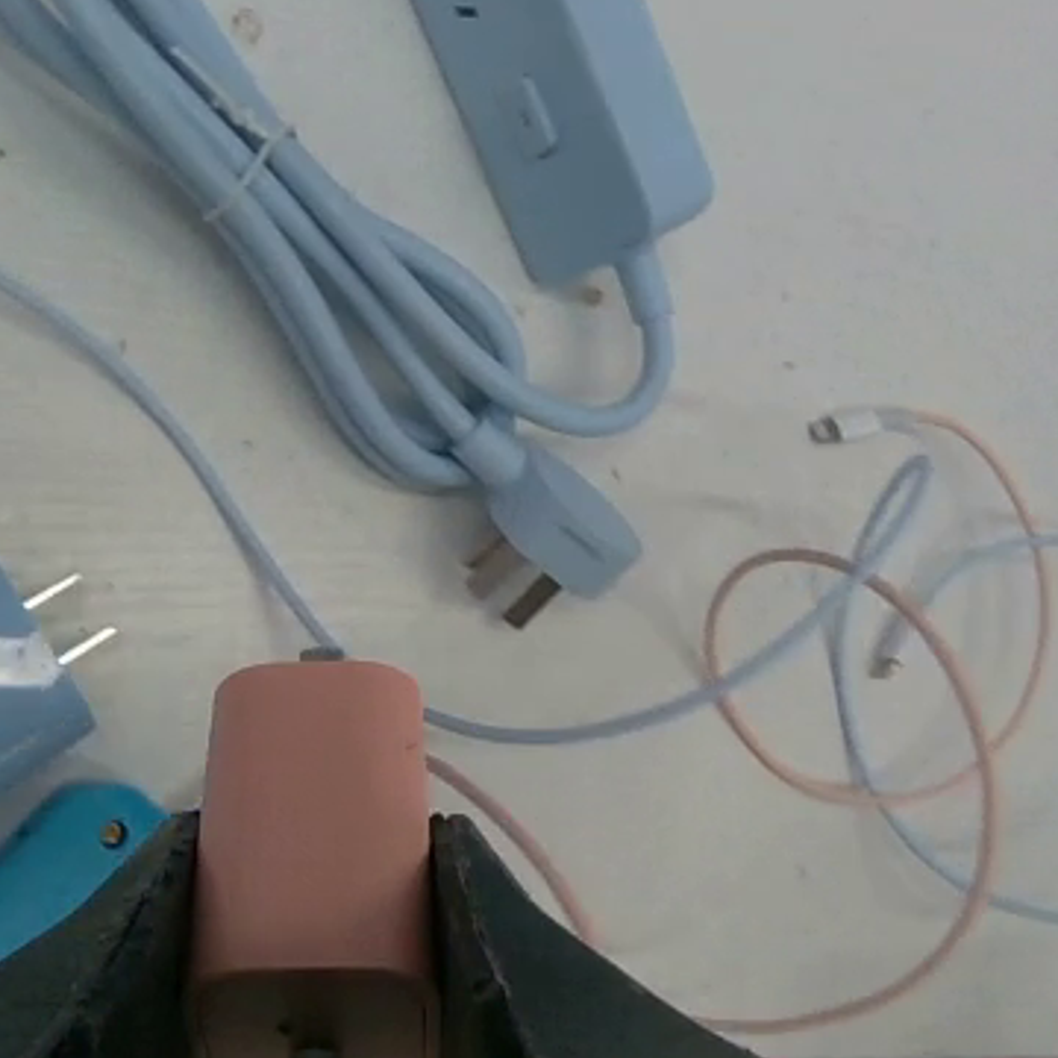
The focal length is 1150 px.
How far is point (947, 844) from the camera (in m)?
0.360
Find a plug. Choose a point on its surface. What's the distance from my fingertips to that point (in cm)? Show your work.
Where the fingertips would meet: pixel (325, 831), depth ≈ 14.8 cm
Plug: pixel (562, 536), depth ≈ 25.3 cm
Ahead = object depth - fingertip depth = 25.3 - 14.8 = 10.5 cm
Right of the fingertips ≈ 4.6 cm
Down from the fingertips ≈ -4.8 cm
Total distance = √(ahead² + right² + down²) = √(10.5² + 4.6² + (-4.8)²) = 12.4 cm
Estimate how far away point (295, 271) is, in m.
0.237
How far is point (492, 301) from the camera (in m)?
0.249
